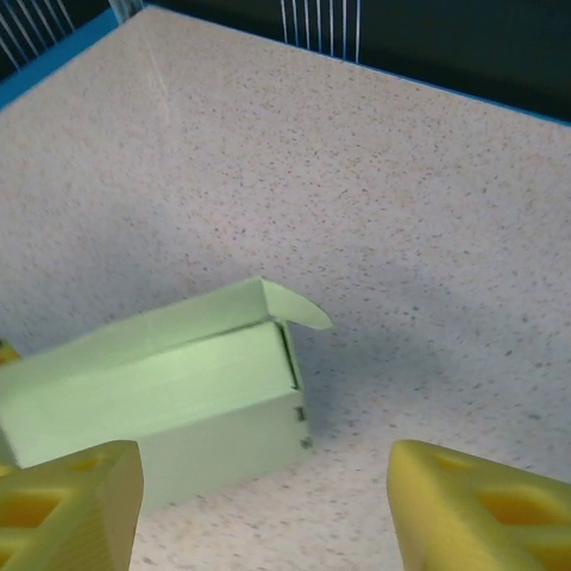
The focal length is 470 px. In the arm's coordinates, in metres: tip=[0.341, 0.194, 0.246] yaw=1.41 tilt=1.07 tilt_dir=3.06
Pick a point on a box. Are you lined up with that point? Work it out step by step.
Box: at (161, 399)
Where the gripper would land, going straight down: (320, 561)
Gap right in the picture ≈ -0.061 m
Gap up in the picture ≈ 0.055 m
Picture right, in the arm's axes = (cos(yaw), sin(yaw)) = (cos(1.41), sin(1.41)) = (0.160, 0.987)
Picture up, in the arm's axes = (-sin(yaw), cos(yaw)) = (-0.987, 0.160)
Move = gap right * picture right + gap up * picture up = -0.061 * (0.160, 0.987) + 0.055 * (-0.987, 0.160) = (-0.064, -0.051) m
Goal = tip + move = (0.341, 0.194) + (-0.064, -0.051) = (0.277, 0.143) m
Distance to move = sqrt((-0.064)^2 + (-0.051)^2) = 0.082 m
Lined up (within 0.02 m)? 0.082 >= 0.02, so no
